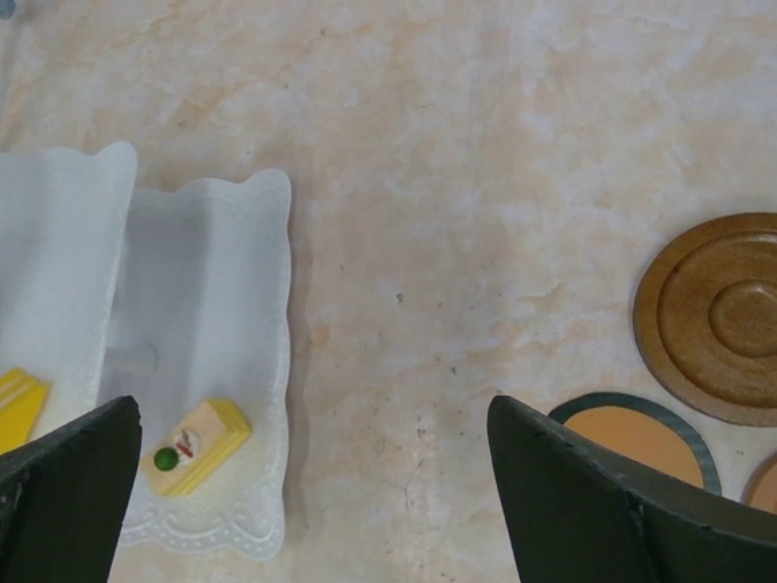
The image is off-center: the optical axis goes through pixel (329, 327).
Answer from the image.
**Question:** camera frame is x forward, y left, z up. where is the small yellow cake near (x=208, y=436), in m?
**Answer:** (0.353, 0.073, -0.066)

